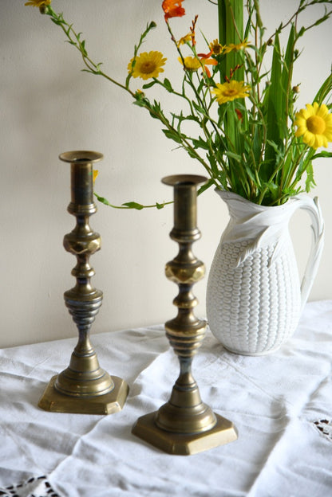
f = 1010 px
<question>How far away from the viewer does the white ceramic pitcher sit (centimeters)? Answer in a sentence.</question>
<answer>The image puts the white ceramic pitcher at a depth of 110.1 cm.</answer>
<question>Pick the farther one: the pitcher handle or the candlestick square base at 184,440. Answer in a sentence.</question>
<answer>When the pitcher handle and the candlestick square base at 184,440 are compared by camera distance, the farther is the pitcher handle.</answer>
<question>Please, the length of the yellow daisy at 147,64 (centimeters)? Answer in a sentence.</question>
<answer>The longest visible dimension of the yellow daisy at 147,64 is 4.2 cm.</answer>
